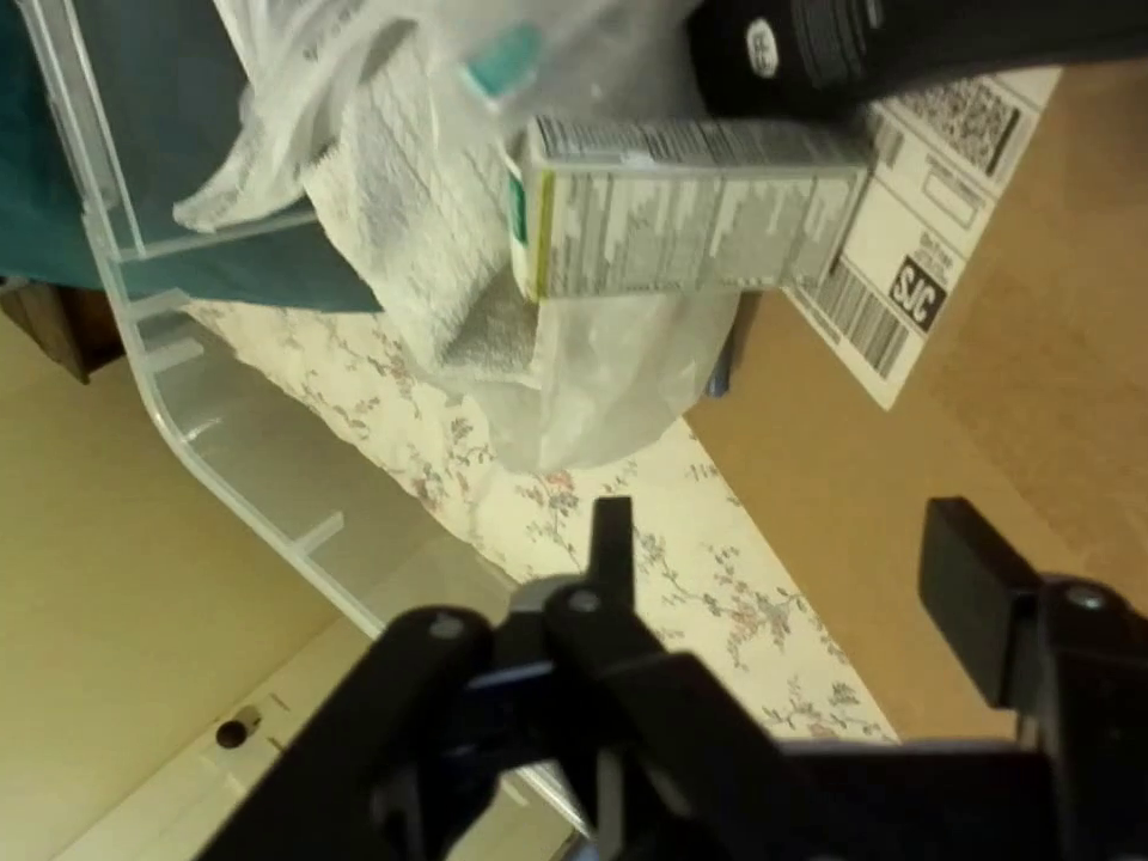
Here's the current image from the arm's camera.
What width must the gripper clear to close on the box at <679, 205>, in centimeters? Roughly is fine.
It measures about 5 centimetres.
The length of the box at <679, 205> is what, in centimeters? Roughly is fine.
That's around 11 centimetres.
